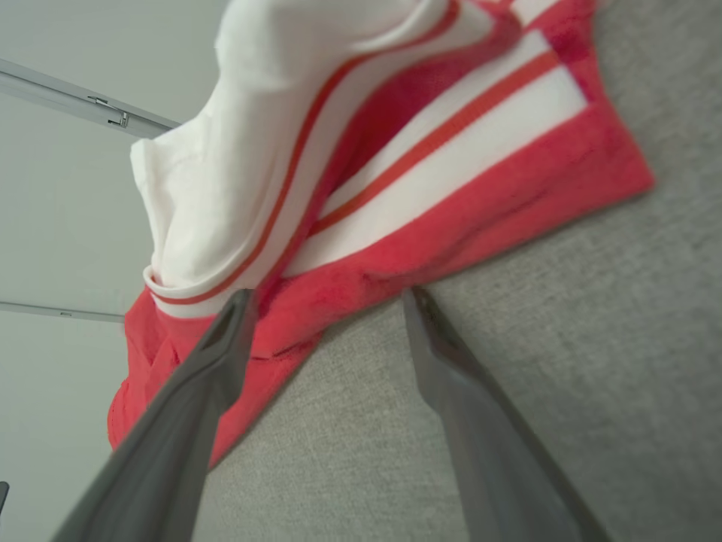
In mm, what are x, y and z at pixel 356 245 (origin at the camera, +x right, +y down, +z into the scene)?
(-1, -6, 95)

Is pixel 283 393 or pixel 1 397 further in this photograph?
pixel 1 397

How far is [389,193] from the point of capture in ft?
0.28

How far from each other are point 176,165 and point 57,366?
5.204ft

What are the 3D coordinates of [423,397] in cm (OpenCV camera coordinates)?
(1.4, 2.8, 8.6)

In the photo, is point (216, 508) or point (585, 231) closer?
point (585, 231)

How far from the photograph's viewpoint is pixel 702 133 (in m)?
0.06

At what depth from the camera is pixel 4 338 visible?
112.1cm

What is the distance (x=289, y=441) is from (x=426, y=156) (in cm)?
12.1

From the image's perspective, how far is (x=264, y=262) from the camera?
11.1 cm

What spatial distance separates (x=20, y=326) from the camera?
1145mm

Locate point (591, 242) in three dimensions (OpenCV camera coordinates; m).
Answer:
(0.043, -0.005, 0.074)

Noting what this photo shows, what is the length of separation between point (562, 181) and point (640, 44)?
0.03 meters

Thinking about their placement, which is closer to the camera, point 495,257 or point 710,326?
point 710,326

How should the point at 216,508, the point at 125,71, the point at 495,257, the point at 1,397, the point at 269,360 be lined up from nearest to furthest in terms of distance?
1. the point at 495,257
2. the point at 269,360
3. the point at 216,508
4. the point at 125,71
5. the point at 1,397

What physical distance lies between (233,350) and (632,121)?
8.7 cm

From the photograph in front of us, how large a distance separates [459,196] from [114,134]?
2.872 feet

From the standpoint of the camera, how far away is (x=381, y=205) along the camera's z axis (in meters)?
0.09

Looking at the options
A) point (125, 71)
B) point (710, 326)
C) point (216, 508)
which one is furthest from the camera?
point (125, 71)

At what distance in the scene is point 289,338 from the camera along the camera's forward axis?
0.12m

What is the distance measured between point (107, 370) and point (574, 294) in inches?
67.01

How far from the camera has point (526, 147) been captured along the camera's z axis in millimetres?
68

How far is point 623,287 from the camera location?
0.232ft
